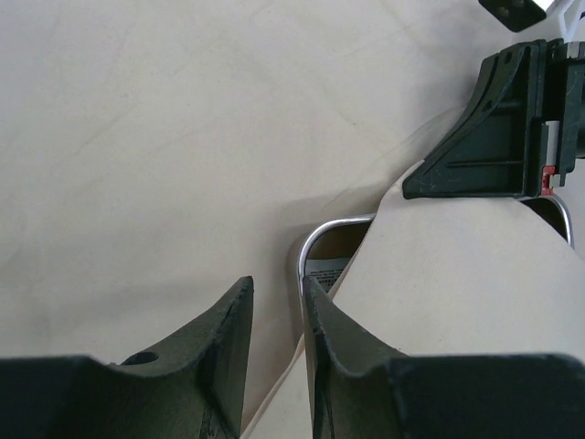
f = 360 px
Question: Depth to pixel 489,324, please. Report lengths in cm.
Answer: 27.1

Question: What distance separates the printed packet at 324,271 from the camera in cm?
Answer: 25.0

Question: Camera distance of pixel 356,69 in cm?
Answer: 27.1

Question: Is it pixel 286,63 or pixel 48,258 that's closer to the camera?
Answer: pixel 48,258

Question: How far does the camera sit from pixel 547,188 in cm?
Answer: 23.5

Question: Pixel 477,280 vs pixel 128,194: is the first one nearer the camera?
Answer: No

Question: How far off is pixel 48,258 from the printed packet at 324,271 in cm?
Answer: 16.7

